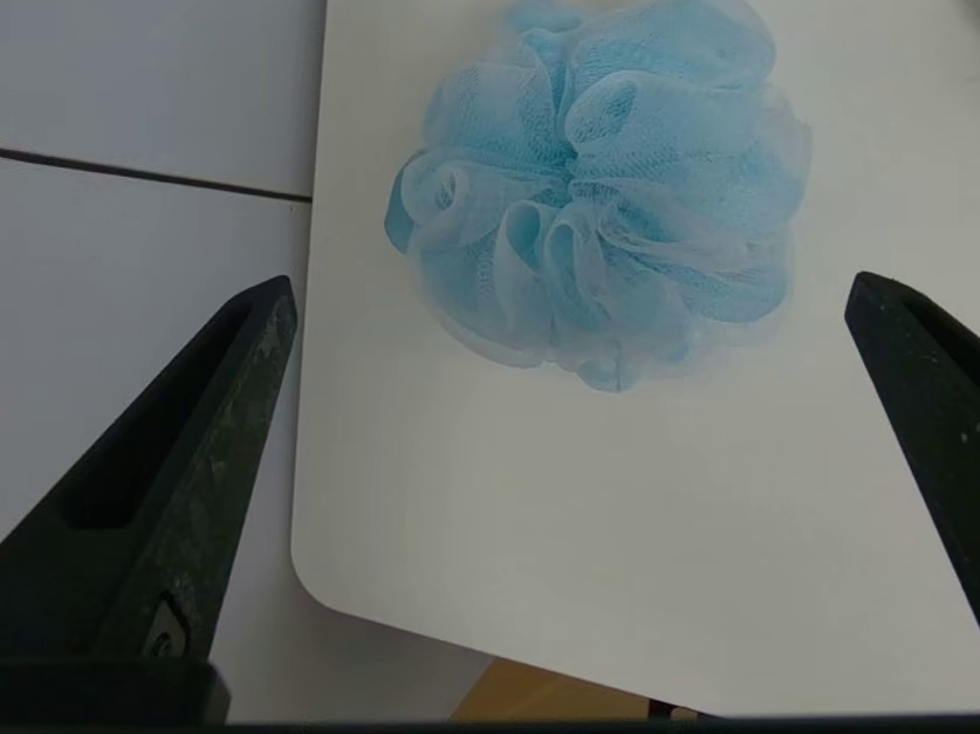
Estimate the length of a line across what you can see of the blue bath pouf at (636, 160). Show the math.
Physical span ≈ 12.0 cm
Edge pixels: (423, 286), (769, 82)
Span in pixels = √((769 − 423)² + (286 − 82)²) = 402 px
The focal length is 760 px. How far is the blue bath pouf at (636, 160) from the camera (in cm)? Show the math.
Distance from the camera = focal length × physical span ÷ span in pixels = 760 × 12.0 ÷ 402 = 22.7 cm
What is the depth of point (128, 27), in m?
0.263
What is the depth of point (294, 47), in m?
0.354
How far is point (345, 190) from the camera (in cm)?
36.4
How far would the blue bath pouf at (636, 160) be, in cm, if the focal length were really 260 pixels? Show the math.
Distance from the camera = focal length × physical span ÷ span in pixels = 260 × 12.0 ÷ 402 = 7.8 cm
